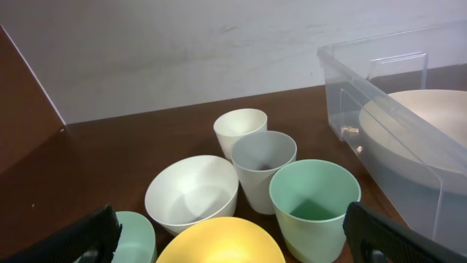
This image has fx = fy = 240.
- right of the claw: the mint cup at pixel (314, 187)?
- yes
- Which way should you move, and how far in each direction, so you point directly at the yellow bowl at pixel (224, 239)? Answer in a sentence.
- Slide 0.4 in to the left and 5.4 in down.
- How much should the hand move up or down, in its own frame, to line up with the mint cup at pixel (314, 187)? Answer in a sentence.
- The up/down move of the end effector in its own frame that lines it up with the mint cup at pixel (314, 187) is 3.7 in down.
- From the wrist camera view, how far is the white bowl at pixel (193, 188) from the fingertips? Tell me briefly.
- Around 10.7 in, I'd say.
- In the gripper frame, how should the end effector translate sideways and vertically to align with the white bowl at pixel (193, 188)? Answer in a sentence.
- Aligning the claw with the white bowl at pixel (193, 188) in the gripper frame takes 2.4 in to the left and 6.4 in down.
